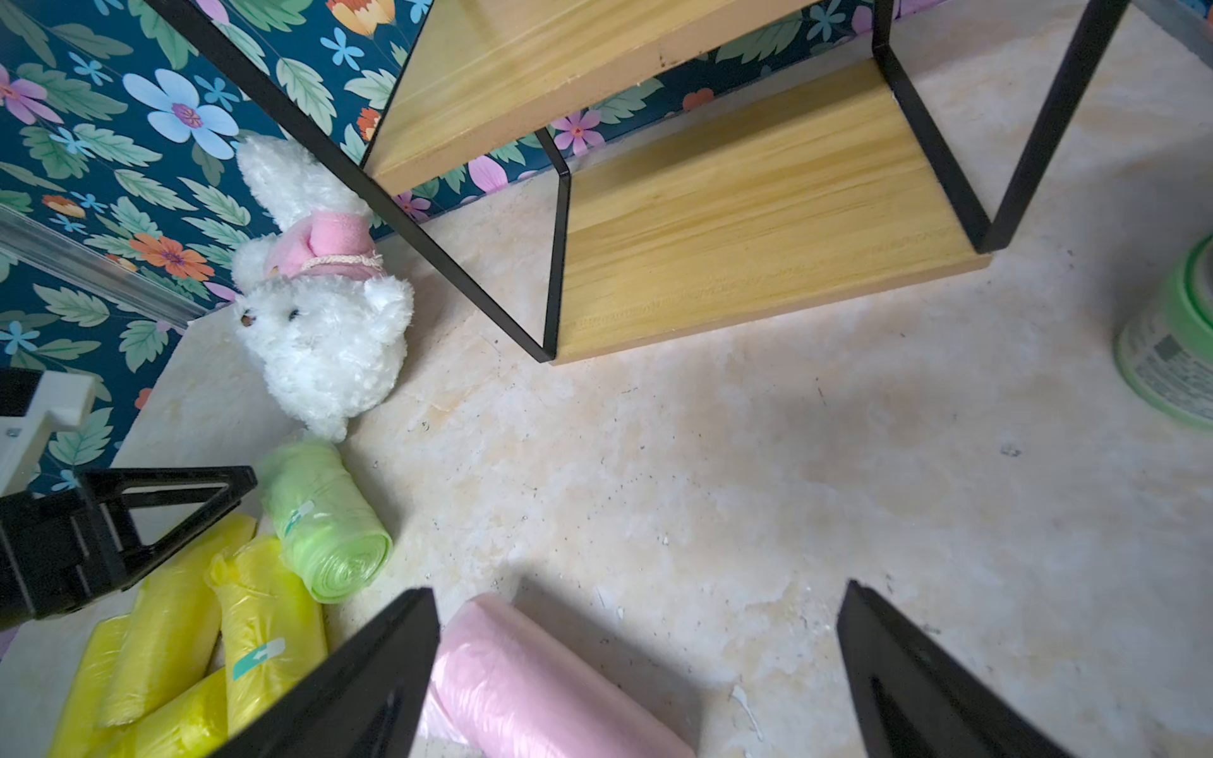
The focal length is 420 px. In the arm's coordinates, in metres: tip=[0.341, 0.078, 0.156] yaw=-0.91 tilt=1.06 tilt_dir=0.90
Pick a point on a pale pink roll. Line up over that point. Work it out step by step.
Pale pink roll: pixel (526, 681)
Going straight down, the gripper lands at: (754, 634)
Gap right in the image ≈ -0.101 m
Gap up in the image ≈ -0.019 m
Image right, in the arm's axes = (cos(yaw), sin(yaw)) = (cos(-0.91), sin(-0.91)) = (0.614, -0.790)
Image up, in the arm's axes = (-sin(yaw), cos(yaw)) = (0.790, 0.614)
Move = gap right × image right + gap up × image up = -0.101 × (0.614, -0.790) + (-0.019) × (0.790, 0.614) = (-0.077, 0.068) m
New position = tip + move = (0.341, 0.078) + (-0.077, 0.068) = (0.264, 0.146) m
Length of the move = √((-0.077)² + 0.068²) = 0.103 m
Lined up to begin with (within 0.02 m)? 0.103 ≥ 0.02, so no
